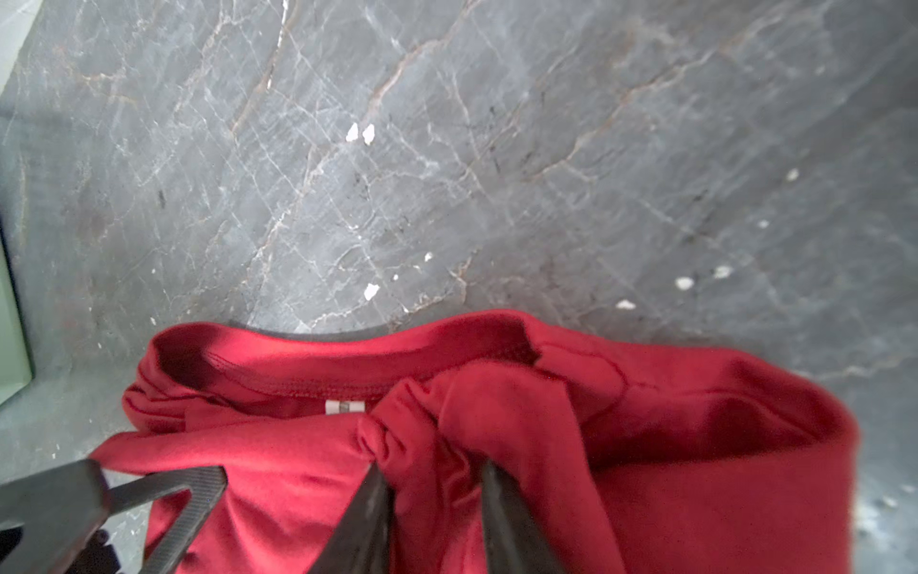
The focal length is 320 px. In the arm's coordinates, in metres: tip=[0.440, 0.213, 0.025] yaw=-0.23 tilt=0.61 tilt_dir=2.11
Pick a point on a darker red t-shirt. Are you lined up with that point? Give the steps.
Darker red t-shirt: pixel (677, 457)
Spot straight below the gripper: (436, 471)
Error right in the image ≈ 0.061 m
Error up in the image ≈ 0.012 m
Image right, in the arm's axes = (cos(yaw), sin(yaw)) = (cos(-0.23), sin(-0.23)) = (0.974, -0.228)
Image up, in the arm's axes = (-sin(yaw), cos(yaw)) = (0.228, 0.974)
Move = error right * image right + error up * image up = 0.061 * (0.974, -0.228) + 0.012 * (0.228, 0.974) = (0.062, -0.002) m
Goal = tip + move = (0.440, 0.213) + (0.062, -0.002) = (0.502, 0.211) m
Length of the move = sqrt(0.062^2 + (-0.002)^2) = 0.062 m
Lined up (within 0.02 m)? 0.062 >= 0.02, so no
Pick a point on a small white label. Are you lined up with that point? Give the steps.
Small white label: pixel (336, 407)
Spot straight below the gripper: (436, 471)
Error right in the image ≈ -0.047 m
Error up in the image ≈ 0.007 m
Image right, in the arm's axes = (cos(yaw), sin(yaw)) = (cos(-0.23), sin(-0.23)) = (0.974, -0.228)
Image up, in the arm's axes = (-sin(yaw), cos(yaw)) = (0.228, 0.974)
Move = error right * image right + error up * image up = -0.047 * (0.974, -0.228) + 0.007 * (0.228, 0.974) = (-0.044, 0.018) m
Goal = tip + move = (0.440, 0.213) + (-0.044, 0.018) = (0.396, 0.231) m
Length of the move = sqrt((-0.044)^2 + 0.018^2) = 0.048 m
Lined up (within 0.02 m)? 0.048 >= 0.02, so no
